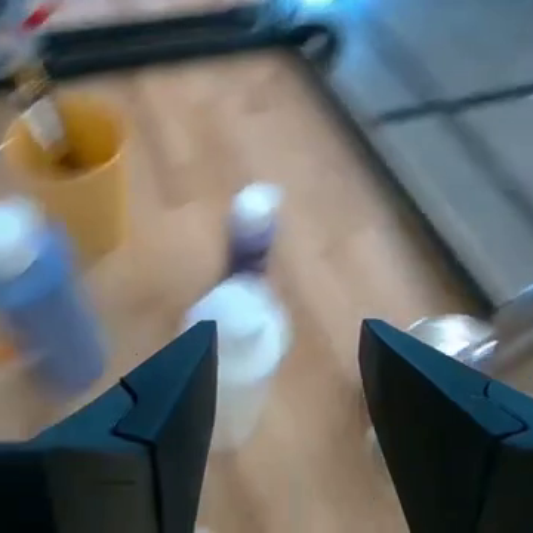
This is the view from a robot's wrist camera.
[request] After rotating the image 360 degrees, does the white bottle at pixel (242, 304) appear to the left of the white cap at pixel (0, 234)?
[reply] no
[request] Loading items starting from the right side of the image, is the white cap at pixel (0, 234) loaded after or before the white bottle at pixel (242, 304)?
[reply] after
